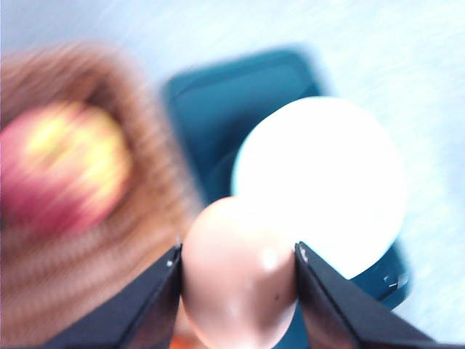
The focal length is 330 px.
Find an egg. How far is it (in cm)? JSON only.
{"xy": [240, 292], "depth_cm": 10.5}
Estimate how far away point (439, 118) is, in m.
0.404
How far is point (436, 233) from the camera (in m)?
0.360
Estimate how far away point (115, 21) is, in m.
0.299
